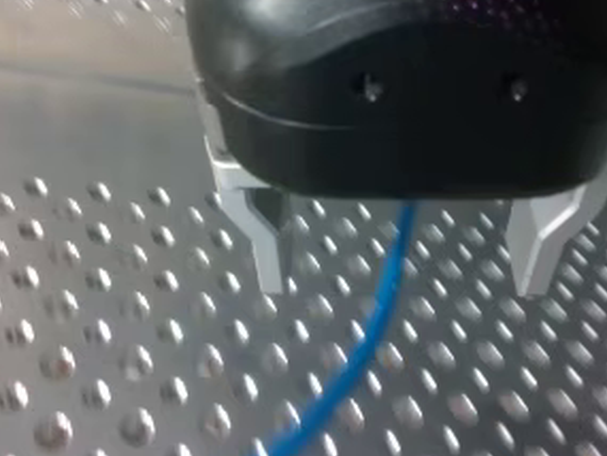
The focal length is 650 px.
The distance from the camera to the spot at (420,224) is 269 millimeters.
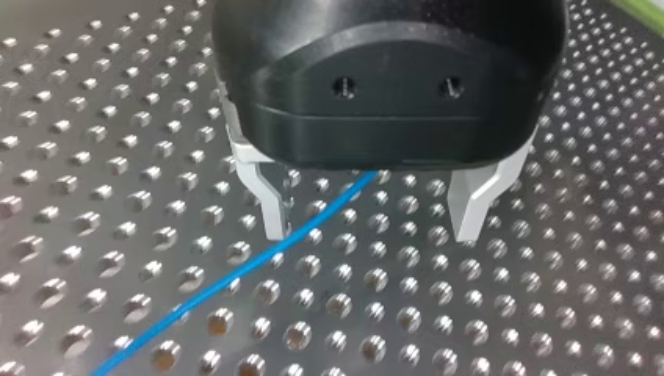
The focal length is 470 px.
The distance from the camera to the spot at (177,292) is 171 millimeters.
